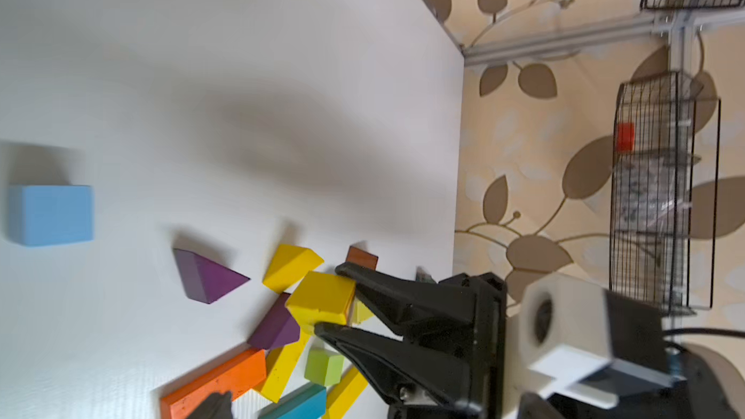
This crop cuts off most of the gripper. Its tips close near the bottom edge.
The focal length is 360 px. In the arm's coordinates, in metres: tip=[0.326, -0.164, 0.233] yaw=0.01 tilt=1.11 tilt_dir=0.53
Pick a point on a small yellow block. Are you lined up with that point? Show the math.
Small yellow block: pixel (321, 299)
Where the gripper would land if it went straight down: (42, 301)
Error right in the image ≈ 0.069 m
Error up in the image ≈ 0.004 m
Image right, in the arm's axes = (cos(yaw), sin(yaw)) = (cos(0.01), sin(0.01)) = (1.000, 0.010)
Image up, in the arm's axes = (-sin(yaw), cos(yaw)) = (-0.010, 1.000)
Move = error right · image right + error up · image up = 0.069 · (1.000, 0.010) + 0.004 · (-0.010, 1.000) = (0.069, 0.005) m
Goal = tip + move = (0.326, -0.164) + (0.069, 0.005) = (0.395, -0.159) m
Distance to move = √(0.069² + 0.005²) = 0.069 m
Lined up (within 0.02 m)? 0.069 ≥ 0.02, so no
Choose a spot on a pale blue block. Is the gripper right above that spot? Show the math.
Pale blue block: pixel (50, 211)
Where the gripper would land if it went straight down: (42, 301)
Error right in the image ≈ -0.006 m (measured parallel to the ground, though from here the point appears right of the landing spot)
Error up in the image ≈ 0.049 m
Image right, in the arm's axes = (cos(yaw), sin(yaw)) = (cos(0.01), sin(0.01)) = (1.000, 0.010)
Image up, in the arm's axes = (-sin(yaw), cos(yaw)) = (-0.010, 1.000)
Move = error right · image right + error up · image up = -0.006 · (1.000, 0.010) + 0.049 · (-0.010, 1.000) = (-0.006, 0.049) m
Goal = tip + move = (0.326, -0.164) + (-0.006, 0.049) = (0.320, -0.115) m
Distance to move = √((-0.006)² + 0.049²) = 0.049 m
Lined up (within 0.02 m)? 0.049 ≥ 0.02, so no
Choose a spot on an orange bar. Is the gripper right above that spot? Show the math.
Orange bar: pixel (235, 375)
Where the gripper would land if it went straight down: (42, 301)
Error right in the image ≈ 0.123 m
Error up in the image ≈ -0.086 m
Image right, in the arm's axes = (cos(yaw), sin(yaw)) = (cos(0.01), sin(0.01)) = (1.000, 0.010)
Image up, in the arm's axes = (-sin(yaw), cos(yaw)) = (-0.010, 1.000)
Move = error right · image right + error up · image up = 0.123 · (1.000, 0.010) + (-0.086) · (-0.010, 1.000) = (0.124, -0.085) m
Goal = tip + move = (0.326, -0.164) + (0.124, -0.085) = (0.450, -0.249) m
Distance to move = √(0.124² + (-0.085)²) = 0.150 m
Lined up (within 0.02 m)? 0.150 ≥ 0.02, so no
